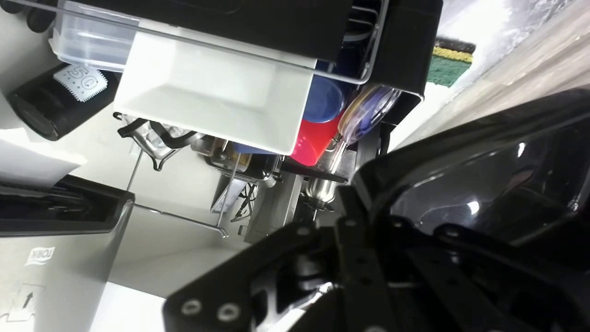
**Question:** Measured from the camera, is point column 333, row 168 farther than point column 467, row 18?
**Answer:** Yes

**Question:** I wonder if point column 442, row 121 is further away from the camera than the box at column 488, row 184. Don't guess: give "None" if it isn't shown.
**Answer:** Yes

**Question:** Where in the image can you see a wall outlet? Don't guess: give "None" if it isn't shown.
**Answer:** None

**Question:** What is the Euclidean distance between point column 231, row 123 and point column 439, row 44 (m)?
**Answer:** 0.348

